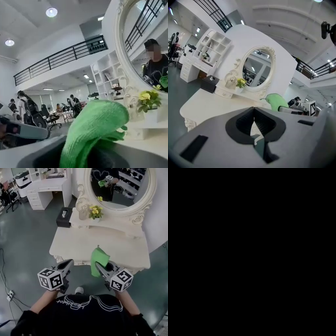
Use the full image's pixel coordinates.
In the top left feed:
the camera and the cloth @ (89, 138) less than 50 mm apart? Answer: No.
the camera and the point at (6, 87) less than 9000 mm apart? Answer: Yes.
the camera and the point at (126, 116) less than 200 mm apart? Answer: Yes.
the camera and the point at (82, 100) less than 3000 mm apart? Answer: No.
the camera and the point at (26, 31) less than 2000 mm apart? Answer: No.
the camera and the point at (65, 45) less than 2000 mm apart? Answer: No.
